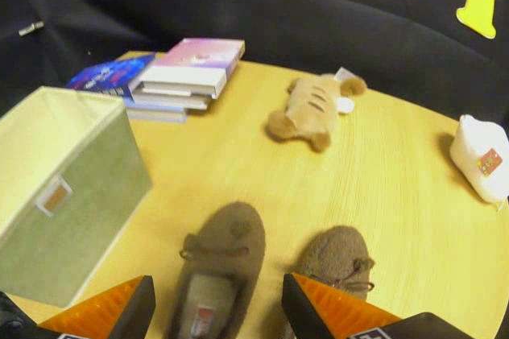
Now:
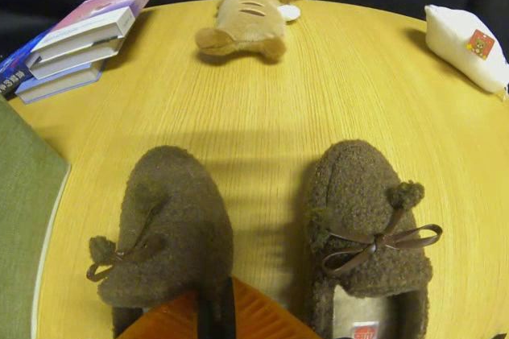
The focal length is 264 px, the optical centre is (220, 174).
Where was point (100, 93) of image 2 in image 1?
[184, 134]
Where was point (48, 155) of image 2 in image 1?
[144, 175]
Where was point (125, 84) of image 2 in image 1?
[205, 135]
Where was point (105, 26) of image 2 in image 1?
[205, 85]
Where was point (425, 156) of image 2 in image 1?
[401, 246]
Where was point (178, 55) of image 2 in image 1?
[250, 123]
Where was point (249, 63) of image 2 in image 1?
[301, 147]
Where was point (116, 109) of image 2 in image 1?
[196, 153]
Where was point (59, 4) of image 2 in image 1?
[156, 26]
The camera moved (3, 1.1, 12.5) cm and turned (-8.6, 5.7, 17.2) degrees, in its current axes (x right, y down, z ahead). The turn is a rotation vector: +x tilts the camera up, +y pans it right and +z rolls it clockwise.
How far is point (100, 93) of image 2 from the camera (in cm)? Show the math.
Same point in image 1: (184, 134)
Lens distortion: too large to triangulate
Depth ≈ 35.4 cm
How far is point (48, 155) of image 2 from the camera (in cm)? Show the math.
Same point in image 1: (144, 175)
Lens distortion: too large to triangulate
Depth ≈ 23.7 cm
